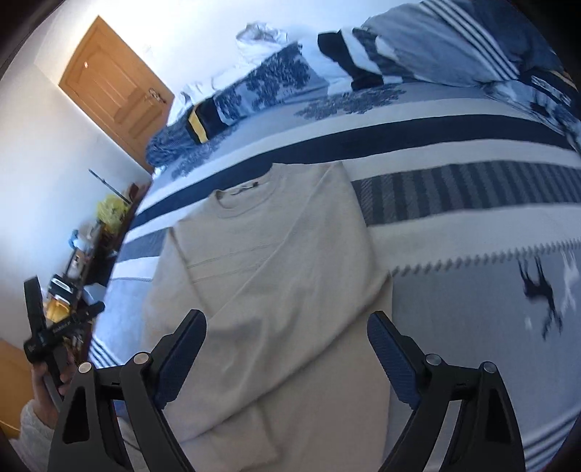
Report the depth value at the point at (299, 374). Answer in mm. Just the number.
231
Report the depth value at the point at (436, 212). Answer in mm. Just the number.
251
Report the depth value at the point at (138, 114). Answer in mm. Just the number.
1537
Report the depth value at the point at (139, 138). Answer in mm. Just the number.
1790
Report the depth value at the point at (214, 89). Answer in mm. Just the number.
911
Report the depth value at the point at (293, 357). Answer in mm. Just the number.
236
